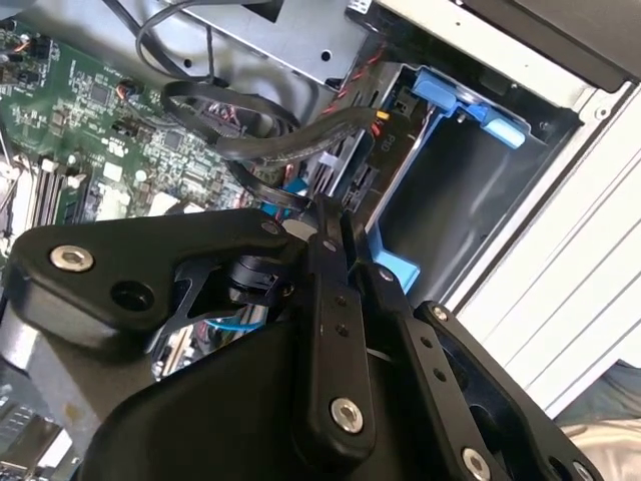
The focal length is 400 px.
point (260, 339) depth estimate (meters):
0.08
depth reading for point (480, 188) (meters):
0.20
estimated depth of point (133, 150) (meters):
0.30
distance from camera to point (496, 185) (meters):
0.19
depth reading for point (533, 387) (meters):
0.42
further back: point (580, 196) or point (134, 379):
point (580, 196)
